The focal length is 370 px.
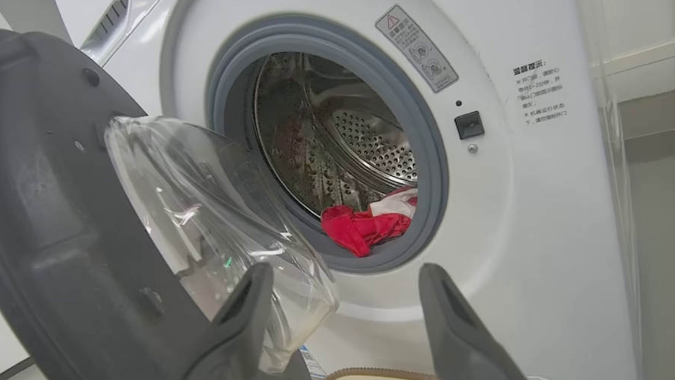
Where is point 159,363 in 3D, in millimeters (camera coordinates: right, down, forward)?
(-82, 80, 162)

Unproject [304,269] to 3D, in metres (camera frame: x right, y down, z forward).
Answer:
(-0.032, 0.082, 0.366)

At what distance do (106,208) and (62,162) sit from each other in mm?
31

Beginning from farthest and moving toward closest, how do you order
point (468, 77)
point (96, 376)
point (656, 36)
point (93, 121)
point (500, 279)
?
point (656, 36), point (500, 279), point (468, 77), point (93, 121), point (96, 376)

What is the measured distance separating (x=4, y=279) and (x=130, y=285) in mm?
49

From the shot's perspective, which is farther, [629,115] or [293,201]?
[629,115]

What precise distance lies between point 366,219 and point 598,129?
30.4 centimetres

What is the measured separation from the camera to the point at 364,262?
0.481 meters

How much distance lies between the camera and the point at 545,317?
349 millimetres

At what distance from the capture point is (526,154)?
0.942ft

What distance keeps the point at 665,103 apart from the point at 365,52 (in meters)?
0.794

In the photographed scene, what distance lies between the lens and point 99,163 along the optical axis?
8.50 inches

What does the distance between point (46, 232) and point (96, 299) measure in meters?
0.038

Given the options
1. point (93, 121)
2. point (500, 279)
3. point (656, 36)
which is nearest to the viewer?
point (93, 121)

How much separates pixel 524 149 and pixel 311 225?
1.079 feet

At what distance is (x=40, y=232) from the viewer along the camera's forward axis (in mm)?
158

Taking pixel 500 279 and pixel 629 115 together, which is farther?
pixel 629 115

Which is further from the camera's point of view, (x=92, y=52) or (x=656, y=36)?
(x=656, y=36)

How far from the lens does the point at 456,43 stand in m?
0.288

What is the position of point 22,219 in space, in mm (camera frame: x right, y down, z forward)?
(-140, 13, 157)

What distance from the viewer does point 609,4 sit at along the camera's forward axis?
748 mm

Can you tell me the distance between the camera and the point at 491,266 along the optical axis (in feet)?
1.185

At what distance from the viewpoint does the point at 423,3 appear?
0.288 metres
